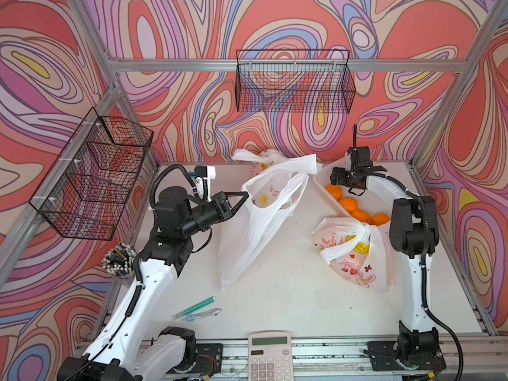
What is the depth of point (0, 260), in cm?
53.9
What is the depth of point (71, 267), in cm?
75.8
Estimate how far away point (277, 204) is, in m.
0.63
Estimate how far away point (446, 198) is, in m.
1.05
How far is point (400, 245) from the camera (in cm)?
64.1
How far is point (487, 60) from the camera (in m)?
0.85
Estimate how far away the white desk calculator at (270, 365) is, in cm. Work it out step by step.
True size ~ 11.9 cm
Edges: (248, 365), (293, 365)
Size in the image = 293 - 248 = 45 px
Focal length ~ 270 px
Depth = focal length * true size / size in the image = 270 * 11.9 / 45 = 71.4 cm
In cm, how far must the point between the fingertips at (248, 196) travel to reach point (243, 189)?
2.4
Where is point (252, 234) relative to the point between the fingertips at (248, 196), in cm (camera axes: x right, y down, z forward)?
1.1, 9.2, -3.6
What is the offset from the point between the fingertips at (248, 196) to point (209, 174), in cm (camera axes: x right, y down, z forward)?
-9.0, -5.4, -4.7
